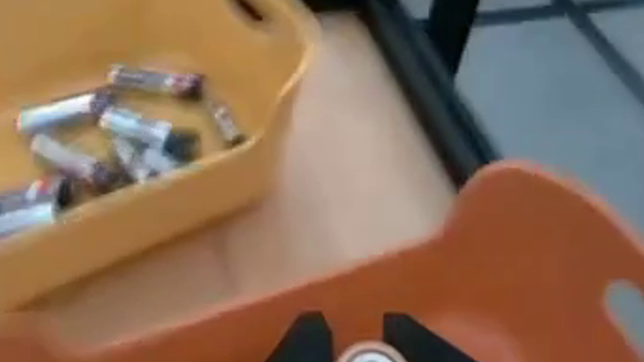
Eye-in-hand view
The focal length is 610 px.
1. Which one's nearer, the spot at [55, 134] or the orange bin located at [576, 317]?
The orange bin located at [576, 317] sits closer.
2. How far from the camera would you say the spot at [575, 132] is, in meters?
Close to 1.597 m.
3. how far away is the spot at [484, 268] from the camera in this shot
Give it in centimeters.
Somewhere near 21.4 cm.
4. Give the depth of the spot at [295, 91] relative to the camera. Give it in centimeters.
The spot at [295, 91] sits about 23.0 cm away.
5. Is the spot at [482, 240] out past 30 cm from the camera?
No
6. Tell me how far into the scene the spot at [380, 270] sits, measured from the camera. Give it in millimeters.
Maybe 197 mm.
